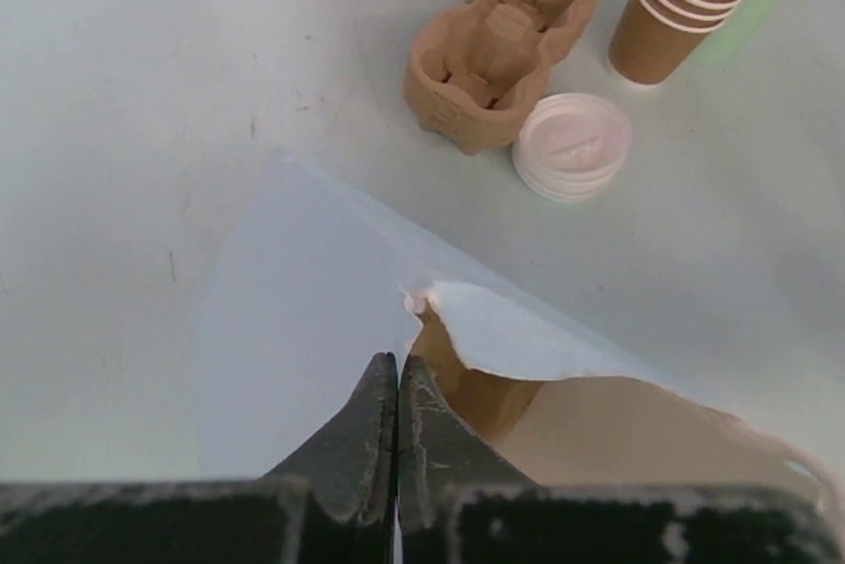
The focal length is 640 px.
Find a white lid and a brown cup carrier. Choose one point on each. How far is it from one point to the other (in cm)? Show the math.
White lid: at (570, 148), depth ≈ 53.9 cm
Brown cup carrier: at (487, 51), depth ≈ 53.5 cm
Offset across the image ≈ 10.8 cm
Depth offset = 53.9 − 53.5 = 0.4 cm
Total distance = √(offset across the image² + depth offset²) = √(10.8² + 0.4²) = 10.8 cm
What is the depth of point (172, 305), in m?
0.461
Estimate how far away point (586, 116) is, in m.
0.552
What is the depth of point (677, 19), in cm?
53.9
